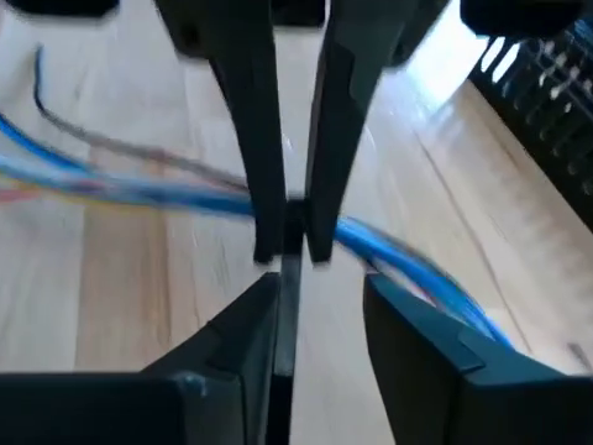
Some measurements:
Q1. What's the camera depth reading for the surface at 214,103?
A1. 20.7 cm.

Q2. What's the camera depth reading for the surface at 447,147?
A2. 24.3 cm.

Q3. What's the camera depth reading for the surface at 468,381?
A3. 5.8 cm.

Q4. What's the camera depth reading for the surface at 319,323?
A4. 15.3 cm.

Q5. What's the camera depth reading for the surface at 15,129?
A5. 16.4 cm.

